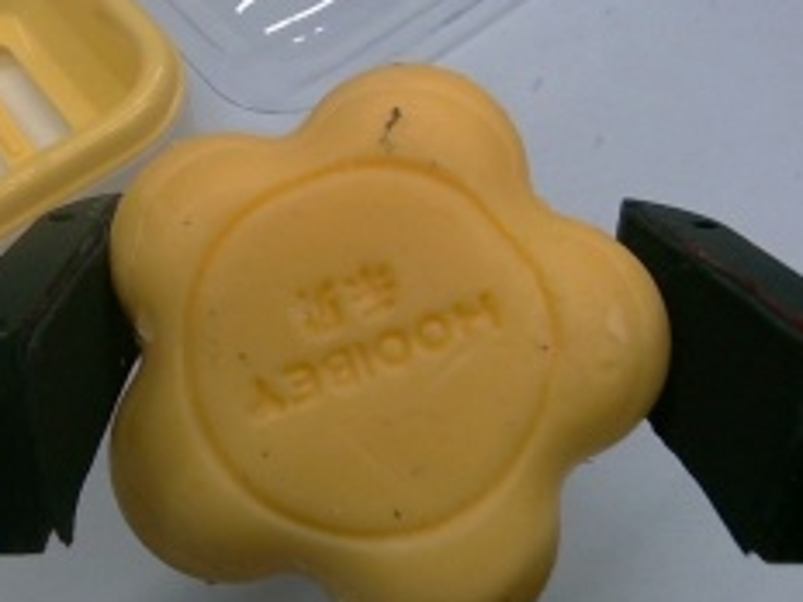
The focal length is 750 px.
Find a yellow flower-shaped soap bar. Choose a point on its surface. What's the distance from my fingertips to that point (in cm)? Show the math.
Where the fingertips would meet: pixel (362, 254), depth ~ 11.4 cm
Yellow flower-shaped soap bar: pixel (406, 333), depth ~ 7.1 cm
Forward = object depth - fingertip depth = 7.1 - 11.4 = -4.3 cm
Right of the fingertips ~ 0.1 cm
Down from the fingertips ~ 0.5 cm
Distance = sqrt(forward**2 + right**2 + down**2) = sqrt((-4.3)**2 + 0.1**2 + 0.5**2) = 4.3 cm
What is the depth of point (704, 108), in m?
0.192
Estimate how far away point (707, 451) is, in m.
0.078
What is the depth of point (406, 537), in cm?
6.9
